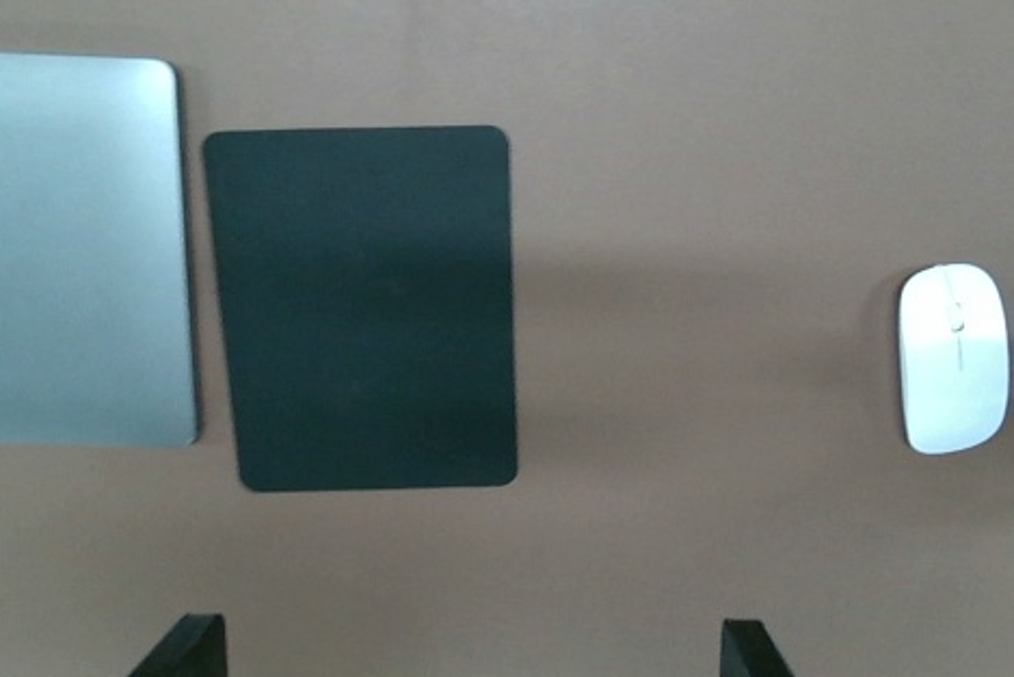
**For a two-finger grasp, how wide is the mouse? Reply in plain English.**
The mouse: about 6.3 centimeters.

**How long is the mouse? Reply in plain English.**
10.9 centimeters or so.

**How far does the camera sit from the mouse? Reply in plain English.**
46.4 centimeters.

